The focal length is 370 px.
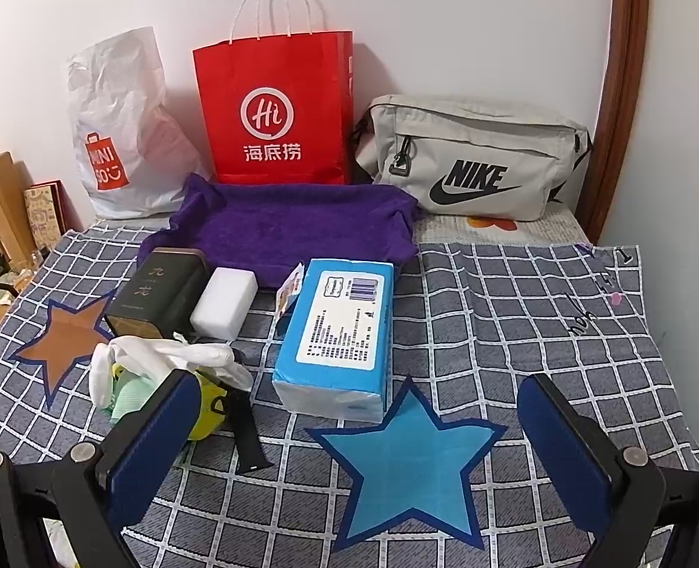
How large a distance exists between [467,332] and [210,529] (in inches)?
12.25

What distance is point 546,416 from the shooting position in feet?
0.28

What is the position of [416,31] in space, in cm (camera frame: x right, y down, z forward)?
(11.0, -42.3, 51.5)

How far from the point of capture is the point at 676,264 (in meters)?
0.42

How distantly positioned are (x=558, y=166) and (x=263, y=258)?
47.3 centimetres

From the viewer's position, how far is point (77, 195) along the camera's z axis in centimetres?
77.5

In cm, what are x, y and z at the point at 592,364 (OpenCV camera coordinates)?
(26.2, 9.1, 33.6)

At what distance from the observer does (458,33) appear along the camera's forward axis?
0.51 meters

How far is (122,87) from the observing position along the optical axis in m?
0.43

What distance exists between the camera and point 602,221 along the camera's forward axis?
63.8cm

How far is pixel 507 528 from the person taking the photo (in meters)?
0.22

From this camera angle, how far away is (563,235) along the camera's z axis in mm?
532

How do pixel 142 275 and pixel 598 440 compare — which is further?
pixel 142 275

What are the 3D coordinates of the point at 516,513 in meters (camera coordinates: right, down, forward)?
(0.129, 0.183, 0.233)

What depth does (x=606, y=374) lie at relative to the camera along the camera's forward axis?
1.062 ft

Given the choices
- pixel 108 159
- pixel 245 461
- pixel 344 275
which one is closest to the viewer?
pixel 245 461

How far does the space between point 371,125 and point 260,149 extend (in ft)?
0.62

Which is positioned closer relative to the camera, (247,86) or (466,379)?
(466,379)

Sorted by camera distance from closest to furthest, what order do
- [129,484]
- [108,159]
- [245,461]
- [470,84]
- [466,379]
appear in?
[129,484]
[245,461]
[466,379]
[108,159]
[470,84]

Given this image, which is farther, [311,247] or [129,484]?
[311,247]

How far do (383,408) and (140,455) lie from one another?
9.78 inches

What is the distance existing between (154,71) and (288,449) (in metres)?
0.55

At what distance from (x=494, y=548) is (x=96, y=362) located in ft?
1.15
